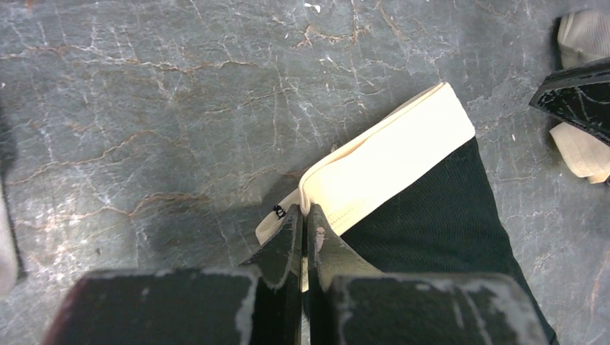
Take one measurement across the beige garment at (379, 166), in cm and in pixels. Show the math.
True size ≈ 3.7 cm
Edge pixels: (358, 136), (398, 192)
Size in the image = √((398 − 358)² + (192 − 136)²) = 69 px
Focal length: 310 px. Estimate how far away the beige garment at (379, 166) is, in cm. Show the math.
Distance = focal length × true size ÷ size in the image = 310 × 3.7 ÷ 69 = 16.6 cm
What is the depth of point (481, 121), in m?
0.22
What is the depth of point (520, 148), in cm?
24.8
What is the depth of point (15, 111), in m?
0.10
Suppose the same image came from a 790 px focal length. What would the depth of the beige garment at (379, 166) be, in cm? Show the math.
Distance = focal length × true size ÷ size in the image = 790 × 3.7 ÷ 69 = 42.4 cm
